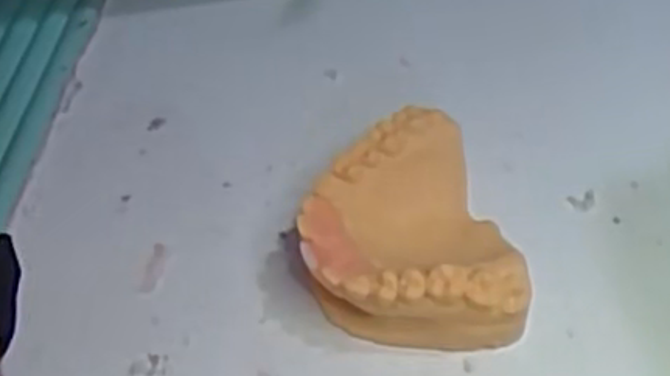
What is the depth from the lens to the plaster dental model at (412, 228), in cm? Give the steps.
Opposite edges: (412, 106), (413, 349)
Real span parallel to the image plane ≈ 7.3 cm
Apparent span = √((413 − 412)² + (349 − 106)²) = 243 px
Focal length ≈ 960 px
Distance = focal length × real span / apparent span = 960 × 7.3 / 243 = 28.8 cm
